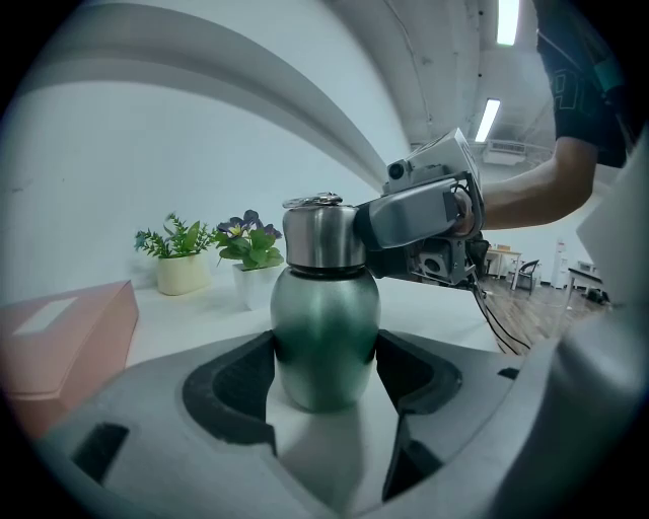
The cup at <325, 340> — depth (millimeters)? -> 67 mm
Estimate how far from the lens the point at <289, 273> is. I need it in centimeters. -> 7.7 cm
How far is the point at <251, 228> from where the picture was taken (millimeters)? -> 208 mm
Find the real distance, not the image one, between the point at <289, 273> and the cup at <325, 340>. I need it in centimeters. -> 3.7 cm
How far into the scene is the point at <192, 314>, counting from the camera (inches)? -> 7.4 in
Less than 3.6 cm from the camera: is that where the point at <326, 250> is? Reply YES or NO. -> NO
